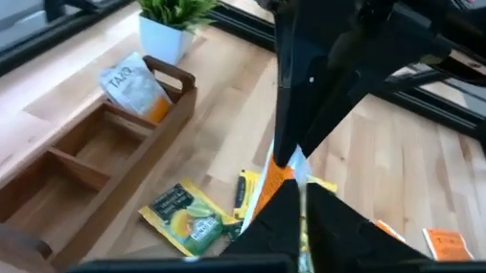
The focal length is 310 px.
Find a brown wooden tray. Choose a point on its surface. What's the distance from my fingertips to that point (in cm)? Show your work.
Where the fingertips would meet: at (306, 195), depth ≈ 11.0 cm
Brown wooden tray: at (37, 225), depth ≈ 27.1 cm
Ahead = object depth − fingertip depth = 27.1 − 11.0 = 16.1 cm
Right of the fingertips ≈ -22.2 cm
Down from the fingertips ≈ 5.6 cm
Total distance = √(ahead² + right² + down²) = √(16.1² + (-22.2)² + 5.6²) = 28.0 cm
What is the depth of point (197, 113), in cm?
43.1
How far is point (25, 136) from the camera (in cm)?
32.9
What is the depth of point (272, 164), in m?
0.14
